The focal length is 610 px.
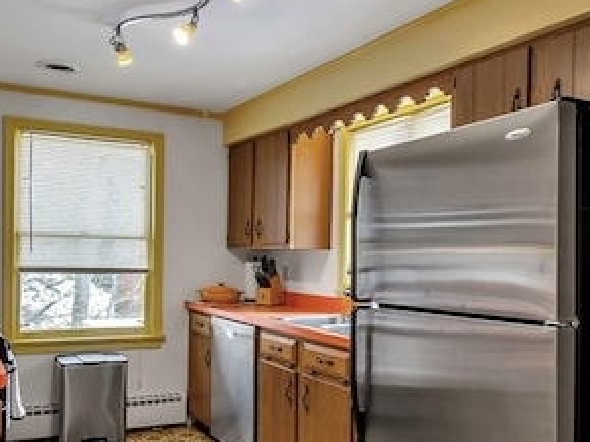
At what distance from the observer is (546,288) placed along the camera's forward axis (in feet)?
5.57

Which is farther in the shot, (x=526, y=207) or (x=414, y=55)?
(x=414, y=55)

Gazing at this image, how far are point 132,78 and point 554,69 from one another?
99.6 inches

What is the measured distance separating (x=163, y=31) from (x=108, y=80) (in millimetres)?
1001

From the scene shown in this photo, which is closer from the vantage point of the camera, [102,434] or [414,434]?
[414,434]

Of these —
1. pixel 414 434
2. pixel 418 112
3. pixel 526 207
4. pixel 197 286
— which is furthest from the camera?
pixel 197 286

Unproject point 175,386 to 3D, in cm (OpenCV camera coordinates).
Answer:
(-93, 128, 453)

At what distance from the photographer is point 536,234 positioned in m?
1.73

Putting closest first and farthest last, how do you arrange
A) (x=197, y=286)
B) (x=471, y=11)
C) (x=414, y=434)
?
(x=414, y=434)
(x=471, y=11)
(x=197, y=286)

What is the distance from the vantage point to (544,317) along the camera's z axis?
1.70m

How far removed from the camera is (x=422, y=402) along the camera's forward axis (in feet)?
6.72

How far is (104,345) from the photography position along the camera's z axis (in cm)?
428

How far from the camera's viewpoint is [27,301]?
408 centimetres

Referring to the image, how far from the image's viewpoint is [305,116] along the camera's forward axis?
3.78 meters

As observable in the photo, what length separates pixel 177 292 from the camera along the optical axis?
460 cm

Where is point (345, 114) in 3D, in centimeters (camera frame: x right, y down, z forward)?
(27, -58, 353)

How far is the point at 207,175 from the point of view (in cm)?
478

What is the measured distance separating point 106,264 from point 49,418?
1.16 meters

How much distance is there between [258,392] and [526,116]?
2.37 meters

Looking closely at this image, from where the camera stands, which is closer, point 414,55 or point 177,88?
point 414,55

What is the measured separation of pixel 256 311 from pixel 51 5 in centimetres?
223

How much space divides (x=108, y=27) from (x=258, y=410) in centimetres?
226

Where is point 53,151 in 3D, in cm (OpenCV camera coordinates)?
(-170, -48, 422)
